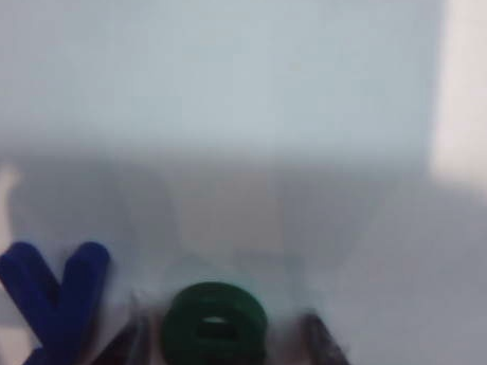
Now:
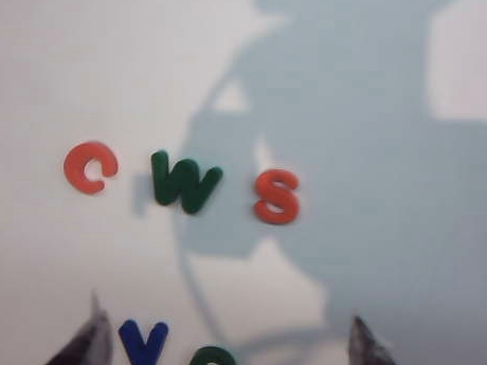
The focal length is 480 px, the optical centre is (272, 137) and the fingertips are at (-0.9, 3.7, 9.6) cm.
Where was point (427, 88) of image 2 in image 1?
out of view
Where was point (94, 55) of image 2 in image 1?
out of view
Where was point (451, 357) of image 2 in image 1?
out of view
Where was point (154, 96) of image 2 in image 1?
out of view
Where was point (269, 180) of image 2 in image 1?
out of view
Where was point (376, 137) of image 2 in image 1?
out of view
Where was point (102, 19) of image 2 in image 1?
out of view
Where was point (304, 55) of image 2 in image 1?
out of view
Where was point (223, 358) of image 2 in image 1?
[239, 305]
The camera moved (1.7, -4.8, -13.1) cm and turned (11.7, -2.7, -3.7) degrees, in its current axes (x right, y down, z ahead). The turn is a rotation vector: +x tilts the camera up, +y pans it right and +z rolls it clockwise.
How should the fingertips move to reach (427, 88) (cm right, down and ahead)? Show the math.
Same point in image 1: out of view, so can't triangulate
Depth: about 20.1 cm
Right of the camera = (x - centre x) * depth / focal length = (427 - 272) * 20.1 / 480 = 6.5 cm
Down from the camera = (y - centre y) * depth / focal length = (88 - 137) * 20.1 / 480 = -2.1 cm
From the fingertips = (right, down, depth) - fingertips = (6.5, -2.1, 20.1) - (-0.9, 3.7, 9.6) = (7.4, -5.8, 10.5) cm
Would the fingertips close on that exact spot? no
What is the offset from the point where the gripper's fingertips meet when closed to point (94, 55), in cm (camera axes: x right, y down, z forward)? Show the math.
Same point in image 1: out of view, so can't triangulate
Depth: about 22.4 cm
Right of the camera = (x - centre x) * depth / focal length = (94 - 272) * 22.4 / 480 = -8.3 cm
Down from the camera = (y - centre y) * depth / focal length = (55 - 137) * 22.4 / 480 = -3.8 cm
From the fingertips = (right, down, depth) - fingertips = (-8.3, -3.8, 22.4) - (-0.9, 3.7, 9.6) = (-7.4, -7.5, 12.8) cm
Would the fingertips close on that exact spot? no
